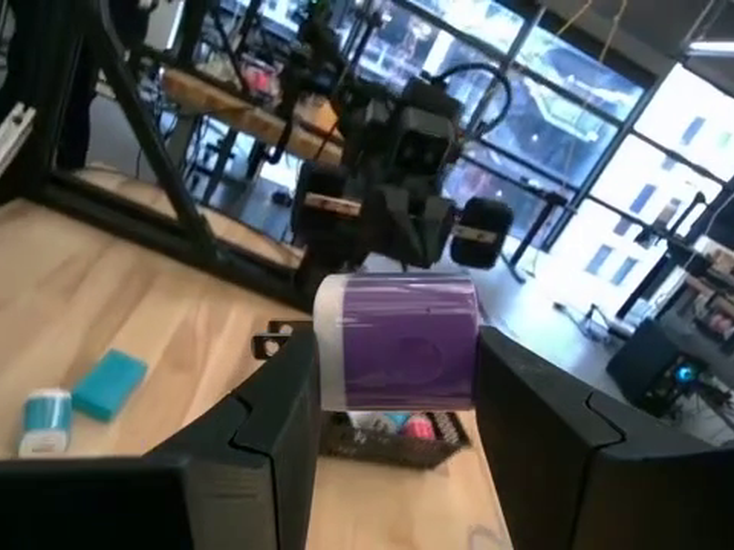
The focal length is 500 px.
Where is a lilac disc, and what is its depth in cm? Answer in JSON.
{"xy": [396, 339], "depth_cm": 10.6}
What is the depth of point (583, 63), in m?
4.100
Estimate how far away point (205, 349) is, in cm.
49.8
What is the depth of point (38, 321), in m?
0.427
